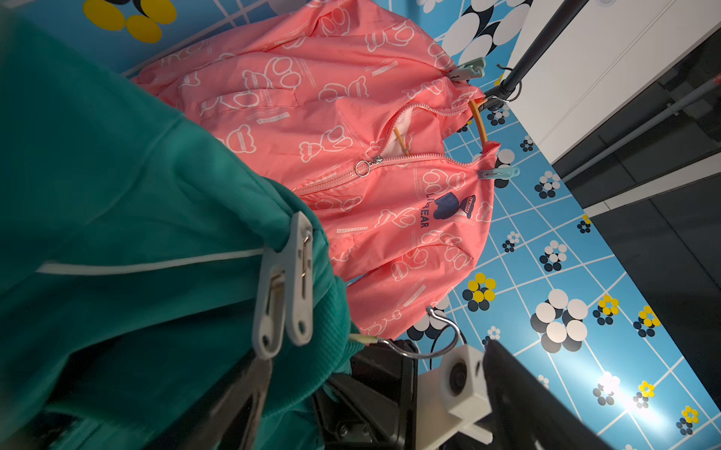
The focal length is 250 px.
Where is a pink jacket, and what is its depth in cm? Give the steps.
Pixel: (301, 86)
Opposite edges: (251, 24), (473, 267)
Apparent size = sqrt((473 - 251)**2 + (267 - 24)**2) = 329 px
Actual size ~ 43.0 cm
Depth = focal length * actual size / apparent size = 250 * 43.0 / 329 = 32.7 cm
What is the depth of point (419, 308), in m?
0.387
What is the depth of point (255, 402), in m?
0.085
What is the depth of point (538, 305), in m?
0.653
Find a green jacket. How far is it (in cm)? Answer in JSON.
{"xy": [146, 180], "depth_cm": 8.6}
